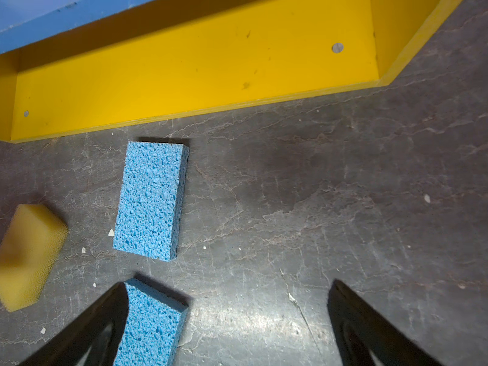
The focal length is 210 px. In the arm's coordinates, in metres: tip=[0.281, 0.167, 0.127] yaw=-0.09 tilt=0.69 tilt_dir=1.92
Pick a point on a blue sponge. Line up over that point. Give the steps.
Blue sponge: at (151, 196)
Where the gripper would land: (261, 250)
Error right in the image: about -0.118 m
Error up in the image: about 0.052 m
Image right, in the arm's axes = (cos(yaw), sin(yaw)) = (cos(-0.09), sin(-0.09)) = (0.996, -0.090)
Image up, in the arm's axes = (-sin(yaw), cos(yaw)) = (0.090, 0.996)
Move = error right * image right + error up * image up = -0.118 * (0.996, -0.090) + 0.052 * (0.090, 0.996) = (-0.113, 0.062) m
New position = tip + move = (0.281, 0.167) + (-0.113, 0.062) = (0.168, 0.229) m
Distance to move = sqrt((-0.113)^2 + 0.062^2) = 0.129 m
Lined up before the move (within 0.02 m)? 0.129 >= 0.02, so no
